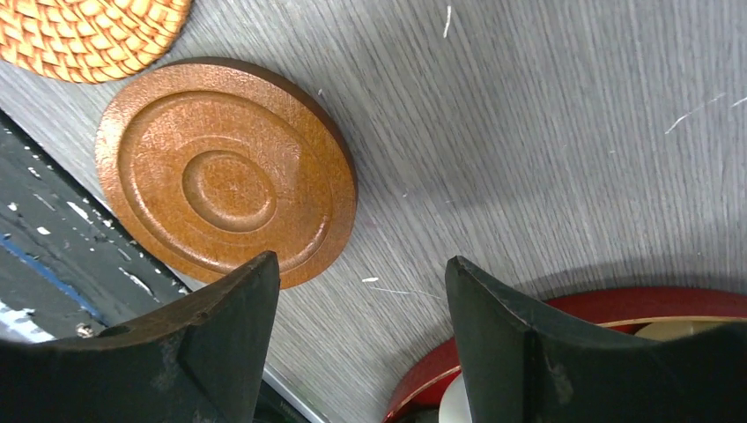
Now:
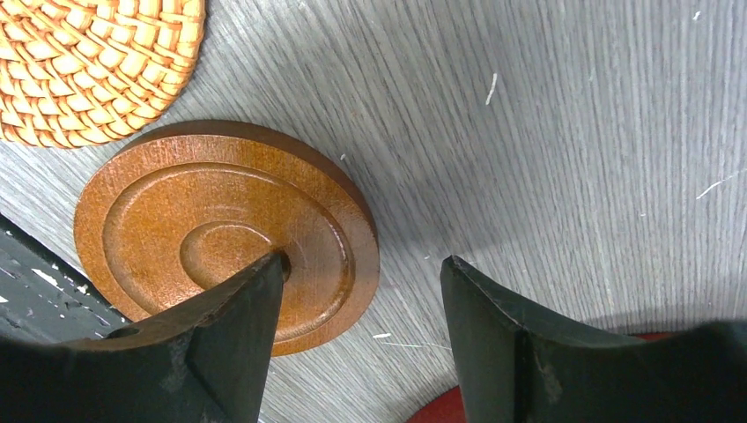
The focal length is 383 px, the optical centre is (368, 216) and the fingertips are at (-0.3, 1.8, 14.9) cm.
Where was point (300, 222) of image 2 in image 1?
[284, 153]
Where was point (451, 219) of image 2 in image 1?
[424, 155]
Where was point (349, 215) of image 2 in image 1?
[328, 151]
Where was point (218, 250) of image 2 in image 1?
[216, 183]
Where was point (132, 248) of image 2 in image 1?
[143, 177]
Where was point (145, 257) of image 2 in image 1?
[154, 186]
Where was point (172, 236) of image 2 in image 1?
[175, 165]
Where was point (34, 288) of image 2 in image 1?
[70, 221]
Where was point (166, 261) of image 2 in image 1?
[171, 190]
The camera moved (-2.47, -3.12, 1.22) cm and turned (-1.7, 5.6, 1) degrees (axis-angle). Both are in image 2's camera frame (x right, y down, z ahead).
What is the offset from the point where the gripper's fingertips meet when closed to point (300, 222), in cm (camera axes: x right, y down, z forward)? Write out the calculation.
In image 1: (284, 153)
Lens distortion: small
Without the rotation = (284, 153) rotated by (1.7, -5.6, -1) degrees = (242, 141)
Shift in y = 141 - 222 = -81 px
Pixels from centre = 141 - 216 = -75 px
Depth = (focal length · move down - pixels from centre · move ahead) / shift = (383 · (-3.12) - (-75) · 1.22) / (-81) = (-1194.96 - (-91.5)) / (-81) = -1103.46 / (-81) = 13.6 cm
Right of the camera = (x - centre x) · depth / focal length = (300 - 368) · 13.6 / 383 = -2.4 cm
Down from the camera = (y - centre y) · depth / focal length = (222 - 216) · 13.6 / 383 = 0.2 cm
From the fingertips = (right, down, depth) - fingertips = (-2.4, 0.2, 13.6) - (-0.3, 1.8, 14.9) = (-2.1, -1.6, -1.3) cm
Would the fingertips close on that exact spot? no
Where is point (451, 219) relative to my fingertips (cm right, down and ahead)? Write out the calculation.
In image 1: (424, 155)
Lens distortion: small
Without the rotation = (424, 155) rotated by (1.7, -5.6, -1) degrees = (385, 143)
Shift in y = 143 - 219 = -76 px
Pixels from centre = 143 - 216 = -73 px
Depth = (focal length · move down - pixels from centre · move ahead) / shift = (383 · (-3.12) - (-73) · 1.22) / (-76) = (-1194.96 - (-89.06)) / (-76) = -1105.9 / (-76) = 14.6 cm
Right of the camera = (x - centre x) · depth / focal length = (451 - 368) · 14.6 / 383 = 3.2 cm
Down from the camera = (y - centre y) · depth / focal length = (219 - 216) · 14.6 / 383 = 0.1 cm
From the fingertips = (right, down, depth) - fingertips = (3.2, 0.1, 14.6) - (-0.3, 1.8, 14.9) = (3.5, -1.7, -0.3) cm
Would the fingertips close on that exact spot? maybe
